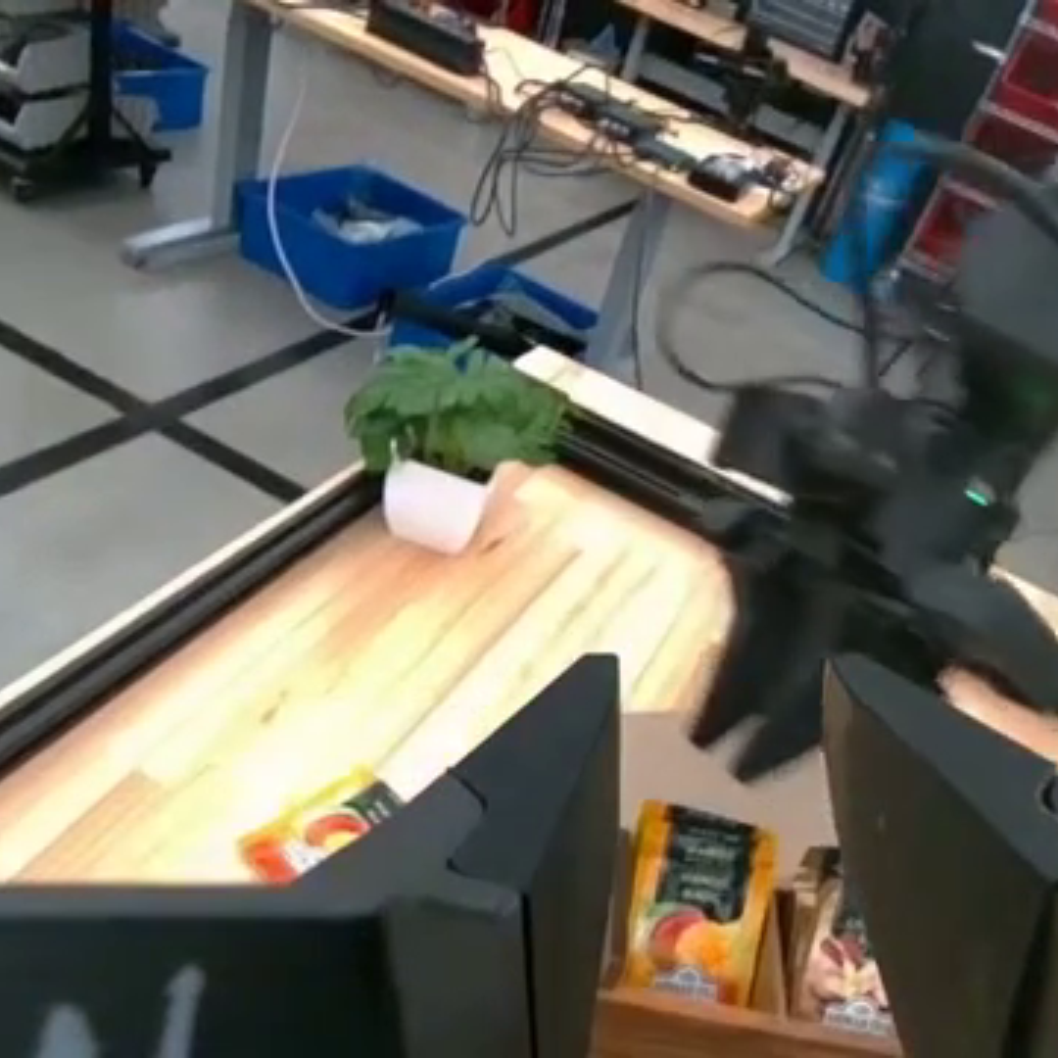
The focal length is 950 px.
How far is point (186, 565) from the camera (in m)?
1.720
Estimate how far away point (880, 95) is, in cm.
374.2
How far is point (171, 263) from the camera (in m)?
2.563
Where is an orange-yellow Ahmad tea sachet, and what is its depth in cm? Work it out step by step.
Location: (706, 853)
Edges: (634, 893), (764, 915)
Span in pixels = sqrt((764 - 634)^2 + (915 - 893)^2) = 132 px
Actual span ≈ 6.2 cm
Depth = focal length * actual span / span in pixels = 950 * 6.2 / 132 = 44.6 cm
